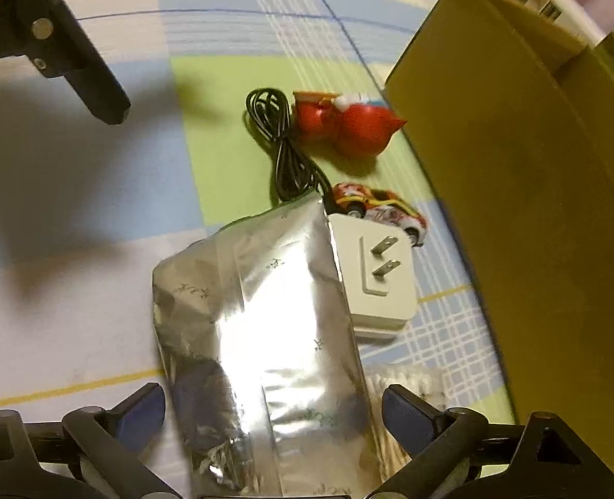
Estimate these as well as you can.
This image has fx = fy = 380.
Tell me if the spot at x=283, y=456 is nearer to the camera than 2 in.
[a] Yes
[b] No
[b]
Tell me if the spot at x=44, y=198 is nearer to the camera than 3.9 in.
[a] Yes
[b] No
[b]
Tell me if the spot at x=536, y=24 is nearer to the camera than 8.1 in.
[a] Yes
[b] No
[b]
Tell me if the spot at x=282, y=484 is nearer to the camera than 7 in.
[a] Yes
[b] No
[a]
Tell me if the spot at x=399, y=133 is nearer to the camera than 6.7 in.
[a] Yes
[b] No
[b]
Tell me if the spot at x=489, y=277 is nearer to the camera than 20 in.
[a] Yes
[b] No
[a]
